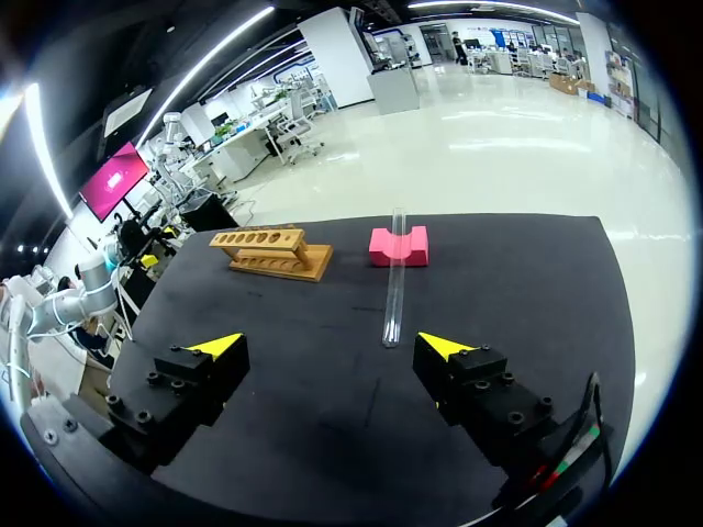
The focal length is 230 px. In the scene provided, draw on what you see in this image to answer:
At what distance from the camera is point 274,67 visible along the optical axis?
15.190 ft

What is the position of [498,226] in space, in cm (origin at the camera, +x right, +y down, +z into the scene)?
(25.2, -4.6, 30.0)

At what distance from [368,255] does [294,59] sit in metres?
6.652

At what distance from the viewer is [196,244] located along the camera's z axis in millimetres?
674

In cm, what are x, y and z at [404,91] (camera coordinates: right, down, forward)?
(105.7, -258.6, 287.4)

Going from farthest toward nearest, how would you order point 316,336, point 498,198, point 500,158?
point 500,158 > point 498,198 > point 316,336

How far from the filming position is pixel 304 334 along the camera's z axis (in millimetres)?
310

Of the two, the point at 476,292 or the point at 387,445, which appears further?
the point at 476,292

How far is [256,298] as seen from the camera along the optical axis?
0.395 metres

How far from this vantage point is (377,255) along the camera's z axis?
32.5cm

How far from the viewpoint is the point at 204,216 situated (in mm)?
1895

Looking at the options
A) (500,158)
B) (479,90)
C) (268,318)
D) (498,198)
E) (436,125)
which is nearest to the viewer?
(268,318)

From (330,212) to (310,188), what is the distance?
23.30 inches

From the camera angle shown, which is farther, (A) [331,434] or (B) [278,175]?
(B) [278,175]

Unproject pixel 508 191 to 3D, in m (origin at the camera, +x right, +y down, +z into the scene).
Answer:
(1.294, -0.488, 1.366)

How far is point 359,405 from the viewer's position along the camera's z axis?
22.0 centimetres

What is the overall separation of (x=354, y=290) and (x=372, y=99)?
5.127 meters

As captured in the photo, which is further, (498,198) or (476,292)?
(498,198)

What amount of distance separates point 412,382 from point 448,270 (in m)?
0.156

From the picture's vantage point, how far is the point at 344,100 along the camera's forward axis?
428.5 centimetres

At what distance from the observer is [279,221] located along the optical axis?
2145mm

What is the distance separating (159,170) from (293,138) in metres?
1.916

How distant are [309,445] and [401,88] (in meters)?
4.020
